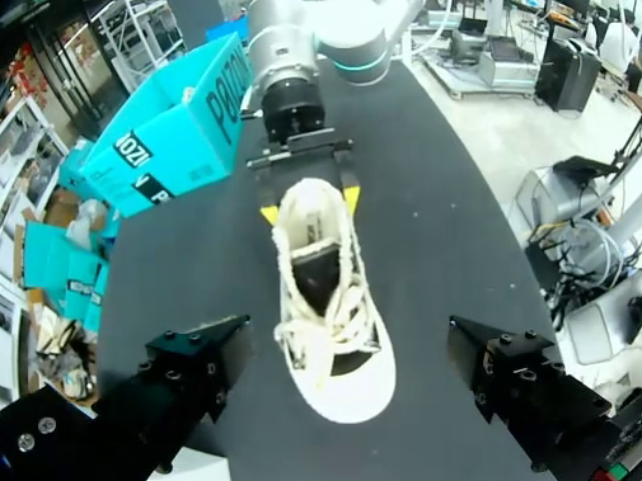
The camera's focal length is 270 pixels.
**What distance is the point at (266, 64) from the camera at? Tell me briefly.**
Looks like 28.8 cm.

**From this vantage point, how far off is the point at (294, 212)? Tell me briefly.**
Roughly 31.4 cm from the viewpoint.

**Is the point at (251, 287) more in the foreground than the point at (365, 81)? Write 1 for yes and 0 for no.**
1

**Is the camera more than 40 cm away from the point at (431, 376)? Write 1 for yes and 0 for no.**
0

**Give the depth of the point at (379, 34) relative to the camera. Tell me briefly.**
The point at (379, 34) sits about 30.3 cm away.

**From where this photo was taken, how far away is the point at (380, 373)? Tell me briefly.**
Estimated at 20.8 cm.

